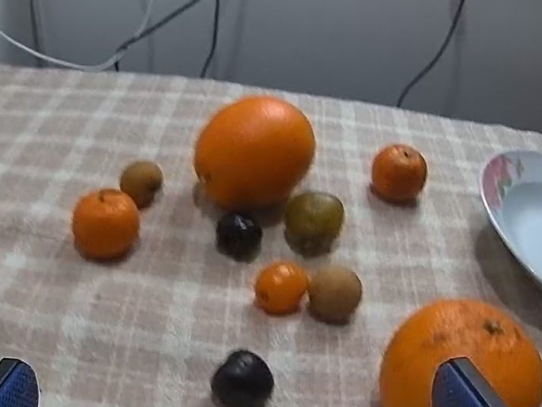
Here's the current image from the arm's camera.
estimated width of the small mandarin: 0.026 m.
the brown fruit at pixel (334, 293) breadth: 0.026 m.
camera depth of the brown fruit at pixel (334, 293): 0.218 m.
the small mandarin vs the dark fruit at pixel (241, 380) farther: The small mandarin.
